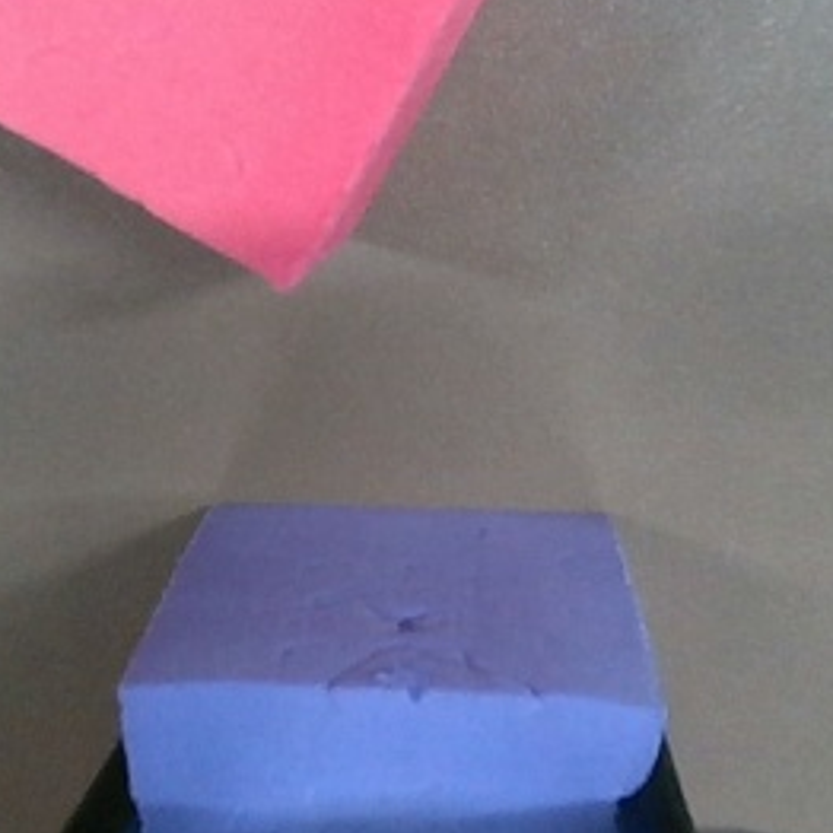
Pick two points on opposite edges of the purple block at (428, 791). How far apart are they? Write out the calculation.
Real size ~ 5.3 cm
Opposite edges: (138, 791), (634, 791)
Size in pixels = 634 - 138 = 496 px
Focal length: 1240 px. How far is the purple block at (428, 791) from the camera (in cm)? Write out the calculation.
Distance from the camera = focal length * real size / size in pixels = 1240 * 5.3 / 496 = 13.2 cm
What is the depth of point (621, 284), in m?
0.180
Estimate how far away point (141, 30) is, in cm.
11.5
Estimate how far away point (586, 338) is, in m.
0.181
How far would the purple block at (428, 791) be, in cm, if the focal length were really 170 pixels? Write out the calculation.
Distance from the camera = focal length * real size / size in pixels = 170 * 5.3 / 496 = 1.8 cm
